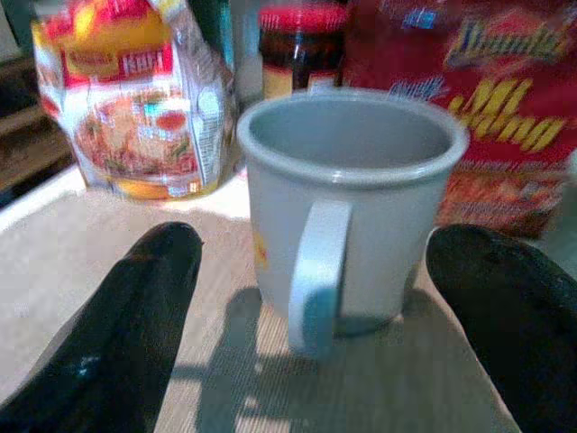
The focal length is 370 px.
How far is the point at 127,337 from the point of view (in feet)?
0.192

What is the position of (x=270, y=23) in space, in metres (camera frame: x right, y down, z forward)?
(-0.012, -0.119, 0.228)

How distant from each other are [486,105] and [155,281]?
163mm

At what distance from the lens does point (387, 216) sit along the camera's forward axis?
4.30 inches

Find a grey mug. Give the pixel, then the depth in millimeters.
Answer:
(348,207), 105 millimeters

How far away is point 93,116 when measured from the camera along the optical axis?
21.1 cm

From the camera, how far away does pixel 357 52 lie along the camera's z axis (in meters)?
0.181

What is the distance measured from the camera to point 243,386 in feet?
0.424

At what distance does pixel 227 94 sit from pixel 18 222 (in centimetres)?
14.4

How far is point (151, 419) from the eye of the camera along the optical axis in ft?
0.219

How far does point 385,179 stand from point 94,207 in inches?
7.52

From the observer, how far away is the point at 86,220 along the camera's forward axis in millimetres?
212

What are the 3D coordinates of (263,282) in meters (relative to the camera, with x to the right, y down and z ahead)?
(-0.011, 0.029, 0.151)

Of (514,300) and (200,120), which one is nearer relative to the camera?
(514,300)

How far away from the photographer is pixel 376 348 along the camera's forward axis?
0.464 feet

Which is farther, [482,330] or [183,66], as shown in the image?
[183,66]

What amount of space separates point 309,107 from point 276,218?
62mm

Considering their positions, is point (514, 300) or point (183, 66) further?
point (183, 66)
